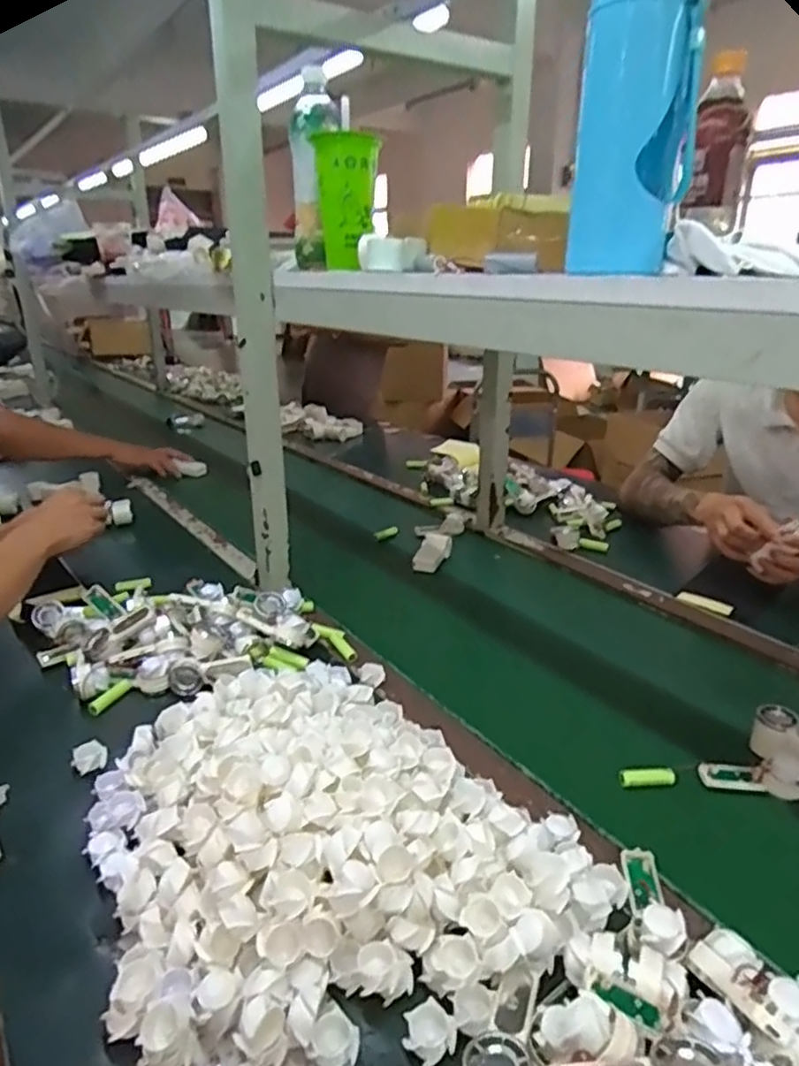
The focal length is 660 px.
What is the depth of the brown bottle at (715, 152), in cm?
62.2
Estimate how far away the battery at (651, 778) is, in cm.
63.4
